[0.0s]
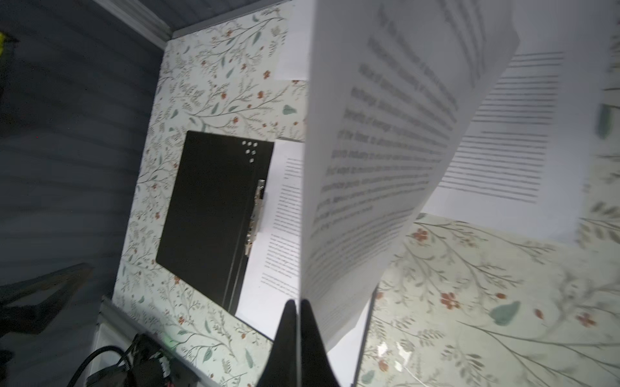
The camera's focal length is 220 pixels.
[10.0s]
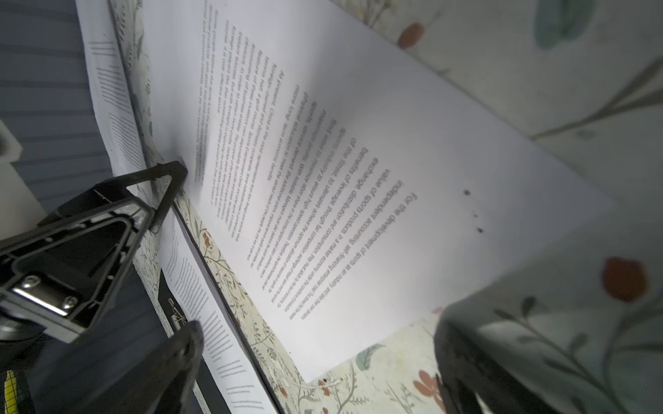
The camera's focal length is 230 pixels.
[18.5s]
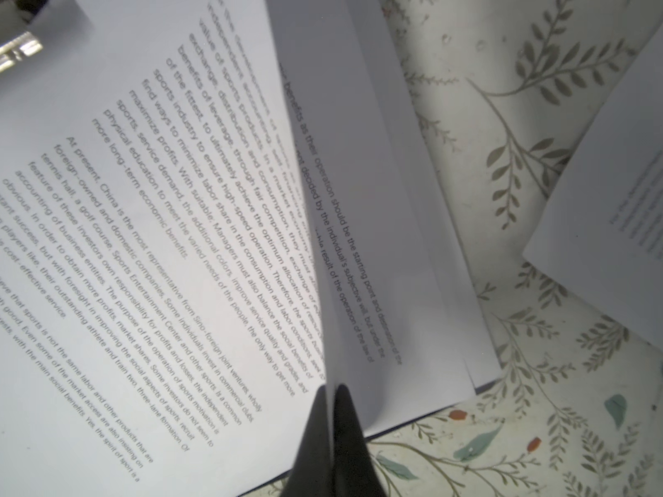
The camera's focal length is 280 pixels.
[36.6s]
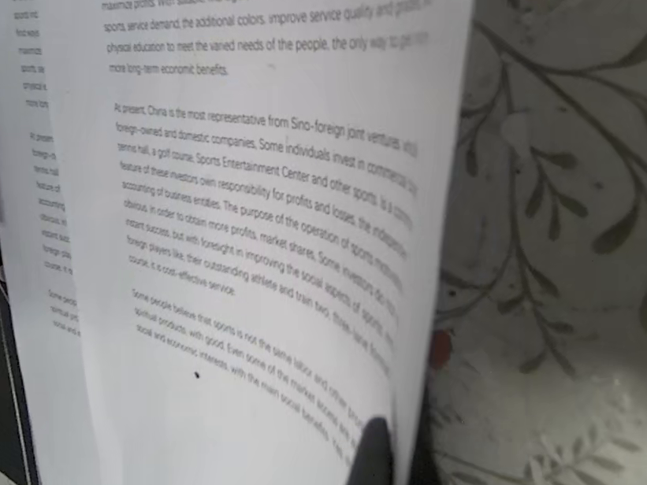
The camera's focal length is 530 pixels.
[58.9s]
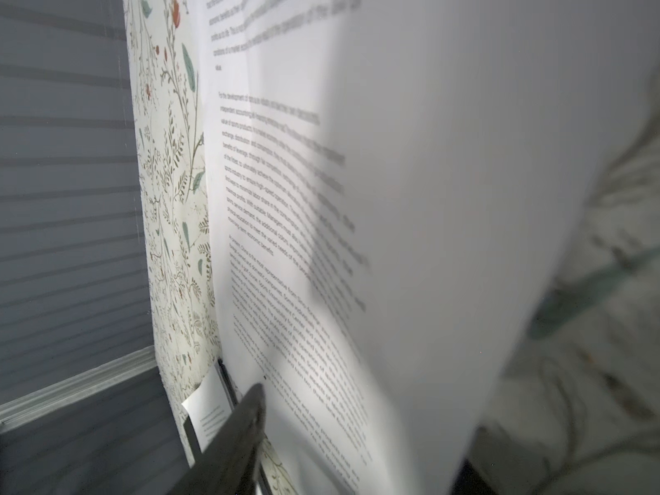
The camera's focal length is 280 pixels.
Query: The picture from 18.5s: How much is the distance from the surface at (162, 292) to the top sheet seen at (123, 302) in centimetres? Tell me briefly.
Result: Close to 1.9cm.
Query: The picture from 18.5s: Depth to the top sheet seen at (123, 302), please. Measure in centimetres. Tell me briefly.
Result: That's 12.7cm.
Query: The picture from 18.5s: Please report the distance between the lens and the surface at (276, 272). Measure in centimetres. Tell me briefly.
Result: The camera is 12.5cm from the surface at (276, 272).
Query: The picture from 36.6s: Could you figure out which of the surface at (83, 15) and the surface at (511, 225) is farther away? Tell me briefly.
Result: the surface at (83, 15)
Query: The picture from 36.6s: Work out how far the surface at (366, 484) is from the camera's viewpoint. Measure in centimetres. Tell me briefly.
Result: I'd estimate 8.2cm.
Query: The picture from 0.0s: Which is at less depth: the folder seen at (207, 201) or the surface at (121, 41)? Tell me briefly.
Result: The folder seen at (207, 201) is the nearer one.
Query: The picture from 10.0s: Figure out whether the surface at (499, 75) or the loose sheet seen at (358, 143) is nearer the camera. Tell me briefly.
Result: The surface at (499, 75) is closest.
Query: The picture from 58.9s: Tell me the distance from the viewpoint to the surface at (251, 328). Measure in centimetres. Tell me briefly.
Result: Looks like 19.7cm.
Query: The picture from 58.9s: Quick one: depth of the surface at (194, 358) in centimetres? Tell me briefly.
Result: That's 38.2cm.
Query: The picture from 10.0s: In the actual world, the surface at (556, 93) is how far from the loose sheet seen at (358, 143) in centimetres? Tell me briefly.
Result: That's roughly 5.8cm.
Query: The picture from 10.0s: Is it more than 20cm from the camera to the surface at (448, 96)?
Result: No
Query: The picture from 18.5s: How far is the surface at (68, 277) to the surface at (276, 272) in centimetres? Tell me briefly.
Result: Roughly 9.1cm.
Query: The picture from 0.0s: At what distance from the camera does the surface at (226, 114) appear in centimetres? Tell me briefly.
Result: Depth: 47.7cm.
